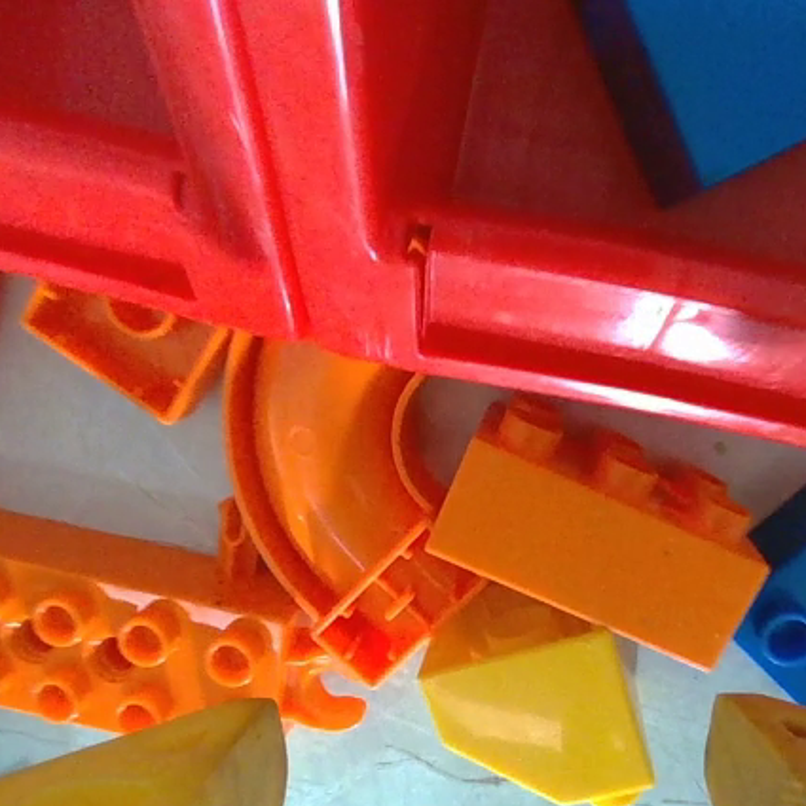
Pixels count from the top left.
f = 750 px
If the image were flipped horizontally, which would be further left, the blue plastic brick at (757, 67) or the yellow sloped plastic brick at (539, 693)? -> the blue plastic brick
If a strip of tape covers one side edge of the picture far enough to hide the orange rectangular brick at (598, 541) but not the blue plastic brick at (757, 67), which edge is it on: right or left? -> left
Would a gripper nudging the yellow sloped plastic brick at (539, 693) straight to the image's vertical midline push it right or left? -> left
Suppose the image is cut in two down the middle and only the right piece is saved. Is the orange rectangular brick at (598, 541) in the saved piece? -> yes
